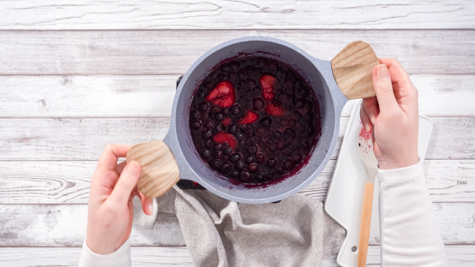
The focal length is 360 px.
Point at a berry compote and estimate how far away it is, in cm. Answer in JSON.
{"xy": [254, 120], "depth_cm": 47.1}
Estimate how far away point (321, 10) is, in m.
0.583
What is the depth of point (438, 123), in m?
0.600
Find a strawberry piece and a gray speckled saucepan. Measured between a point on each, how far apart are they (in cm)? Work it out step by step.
Strawberry piece: at (223, 94), depth ~ 46.2 cm
Gray speckled saucepan: at (299, 64), depth ~ 44.3 cm
Gap in the image plane ~ 10.1 cm
Depth gap = 46.2 - 44.3 = 1.9 cm
Straight-line distance = sqrt(gap in the image plane**2 + depth gap**2) = sqrt(10.1**2 + 1.9**2) = 10.3 cm
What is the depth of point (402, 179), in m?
0.459
